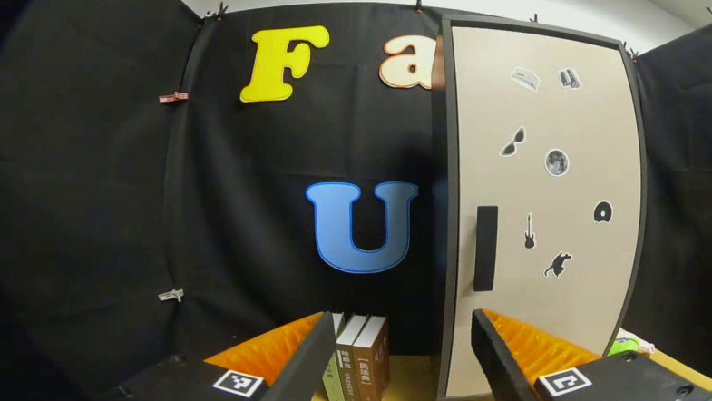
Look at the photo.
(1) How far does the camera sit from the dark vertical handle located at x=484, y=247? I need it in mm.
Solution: 356mm, roughly.
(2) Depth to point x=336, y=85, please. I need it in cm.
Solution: I'd estimate 80.2cm.
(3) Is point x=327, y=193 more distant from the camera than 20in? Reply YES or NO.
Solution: YES
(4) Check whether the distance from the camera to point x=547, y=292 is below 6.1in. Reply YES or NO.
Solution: NO
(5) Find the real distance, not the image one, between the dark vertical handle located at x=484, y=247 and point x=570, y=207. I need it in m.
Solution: 0.159m
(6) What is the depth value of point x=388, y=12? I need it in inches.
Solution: 30.6in.
